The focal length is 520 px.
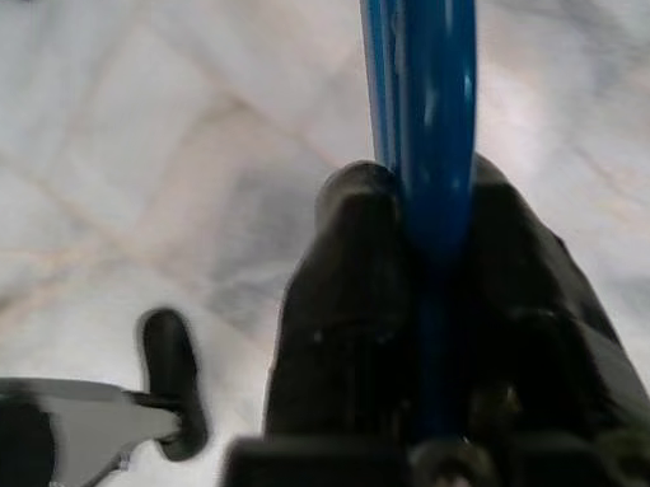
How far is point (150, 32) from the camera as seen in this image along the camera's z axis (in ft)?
2.300

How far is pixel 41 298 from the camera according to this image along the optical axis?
71.6 centimetres

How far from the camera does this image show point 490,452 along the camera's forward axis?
0.061m

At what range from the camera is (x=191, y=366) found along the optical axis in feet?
2.151

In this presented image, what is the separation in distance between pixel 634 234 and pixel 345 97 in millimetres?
401

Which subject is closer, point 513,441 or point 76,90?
point 513,441

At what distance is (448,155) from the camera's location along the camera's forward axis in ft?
0.205

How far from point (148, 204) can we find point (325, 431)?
67.2cm

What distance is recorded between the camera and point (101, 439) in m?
0.440

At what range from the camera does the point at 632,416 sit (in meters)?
0.066

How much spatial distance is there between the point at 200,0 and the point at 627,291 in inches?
26.49

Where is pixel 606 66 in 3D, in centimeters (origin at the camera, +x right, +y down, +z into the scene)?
(35.3, -22.2, 61.0)

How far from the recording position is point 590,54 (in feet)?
2.010

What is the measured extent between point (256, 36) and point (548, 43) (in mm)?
380

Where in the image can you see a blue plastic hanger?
[421, 64]

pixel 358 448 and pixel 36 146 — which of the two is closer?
pixel 358 448

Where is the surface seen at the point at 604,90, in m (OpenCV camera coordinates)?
(0.350, -0.191, 0.610)

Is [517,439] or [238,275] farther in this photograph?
[238,275]
